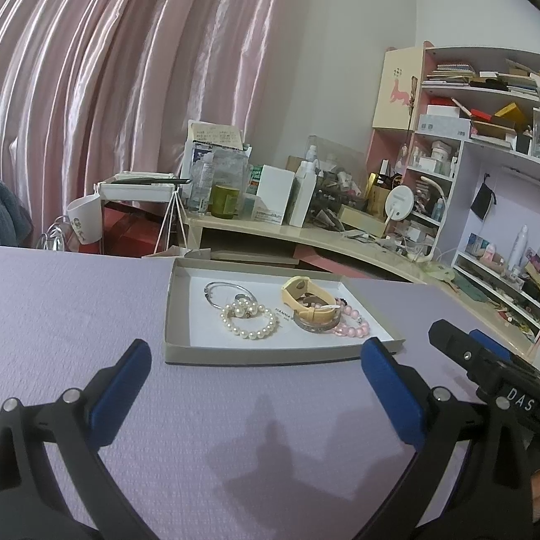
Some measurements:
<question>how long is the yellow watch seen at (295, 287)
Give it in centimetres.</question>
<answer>I'd put the yellow watch seen at (295, 287) at 8.2 cm.</answer>
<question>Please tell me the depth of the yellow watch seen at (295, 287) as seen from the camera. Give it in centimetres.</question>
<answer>35.9 cm from the camera.</answer>
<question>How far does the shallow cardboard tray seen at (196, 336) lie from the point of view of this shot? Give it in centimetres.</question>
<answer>The shallow cardboard tray seen at (196, 336) sits about 26.4 cm away.</answer>
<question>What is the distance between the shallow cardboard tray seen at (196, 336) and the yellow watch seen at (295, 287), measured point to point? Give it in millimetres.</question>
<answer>It comes to 160 mm.</answer>
